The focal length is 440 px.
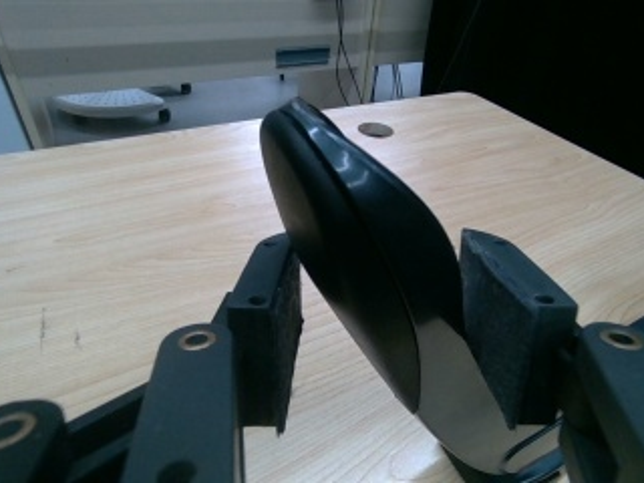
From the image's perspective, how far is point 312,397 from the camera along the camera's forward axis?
0.901 ft

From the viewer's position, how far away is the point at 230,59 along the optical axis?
4.958 ft

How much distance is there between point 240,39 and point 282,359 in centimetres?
159.6

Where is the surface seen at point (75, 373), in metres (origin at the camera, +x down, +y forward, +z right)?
(0.083, 0.279, -0.155)

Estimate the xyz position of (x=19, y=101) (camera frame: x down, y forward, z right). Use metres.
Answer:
(-0.395, 1.250, -0.854)

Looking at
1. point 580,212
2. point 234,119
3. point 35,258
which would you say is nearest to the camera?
point 35,258

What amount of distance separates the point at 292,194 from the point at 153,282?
29.2 centimetres

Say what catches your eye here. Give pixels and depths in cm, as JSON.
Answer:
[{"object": "glossy cover", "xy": [341, 220], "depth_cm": 7.6}]

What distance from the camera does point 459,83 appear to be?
4.733 feet

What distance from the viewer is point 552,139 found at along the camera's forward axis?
0.610 meters

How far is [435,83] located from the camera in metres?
1.522

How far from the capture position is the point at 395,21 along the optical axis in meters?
1.632

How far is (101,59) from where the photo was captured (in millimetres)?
1322

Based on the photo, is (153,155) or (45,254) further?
(153,155)

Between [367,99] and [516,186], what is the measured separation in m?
1.381

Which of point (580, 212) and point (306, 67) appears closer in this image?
point (580, 212)

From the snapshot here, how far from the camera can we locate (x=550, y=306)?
0.228ft

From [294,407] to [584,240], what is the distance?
13.13 inches
